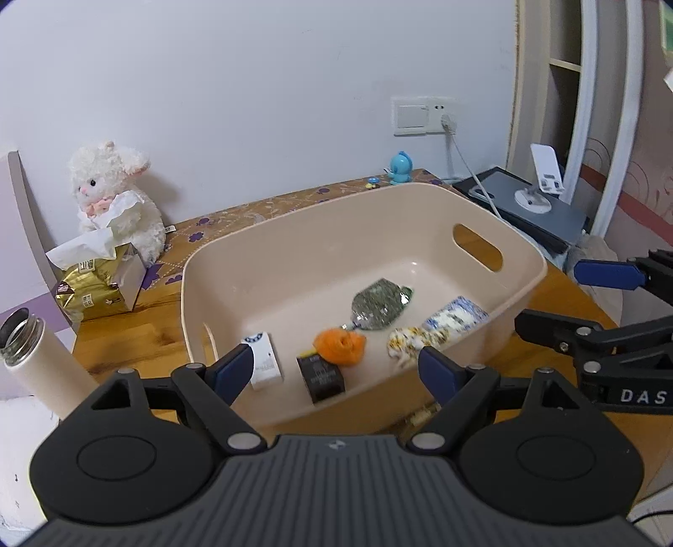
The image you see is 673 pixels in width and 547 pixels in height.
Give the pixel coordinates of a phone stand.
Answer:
(543, 194)

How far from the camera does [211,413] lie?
6.9 centimetres

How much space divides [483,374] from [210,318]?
0.255 m

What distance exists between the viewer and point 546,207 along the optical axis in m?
0.599

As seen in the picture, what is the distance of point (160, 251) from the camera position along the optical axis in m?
0.485

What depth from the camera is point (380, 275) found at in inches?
15.68

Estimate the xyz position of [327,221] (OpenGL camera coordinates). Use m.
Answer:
(-0.009, 0.057, -0.336)

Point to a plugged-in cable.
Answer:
[448,126]

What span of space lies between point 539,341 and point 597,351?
0.042 m

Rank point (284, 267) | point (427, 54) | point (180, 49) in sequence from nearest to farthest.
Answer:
point (284, 267), point (180, 49), point (427, 54)

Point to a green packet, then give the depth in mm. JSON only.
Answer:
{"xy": [381, 305], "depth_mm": 330}

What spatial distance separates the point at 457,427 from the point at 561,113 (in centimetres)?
103.5

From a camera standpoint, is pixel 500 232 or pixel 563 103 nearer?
pixel 500 232

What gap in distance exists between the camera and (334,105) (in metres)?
0.548

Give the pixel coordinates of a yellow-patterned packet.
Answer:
(414, 341)

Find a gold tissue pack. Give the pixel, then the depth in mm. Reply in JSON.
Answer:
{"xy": [95, 286], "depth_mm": 357}

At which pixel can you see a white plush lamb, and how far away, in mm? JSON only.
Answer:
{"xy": [110, 195], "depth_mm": 393}

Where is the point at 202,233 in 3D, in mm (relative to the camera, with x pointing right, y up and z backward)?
(-244, 74, -533)

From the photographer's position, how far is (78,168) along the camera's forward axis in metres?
0.348

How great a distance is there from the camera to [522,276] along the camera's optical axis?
0.266 meters

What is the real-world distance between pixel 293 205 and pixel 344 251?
0.844ft

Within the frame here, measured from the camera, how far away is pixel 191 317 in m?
0.223

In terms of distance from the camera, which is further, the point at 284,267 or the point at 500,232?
the point at 284,267
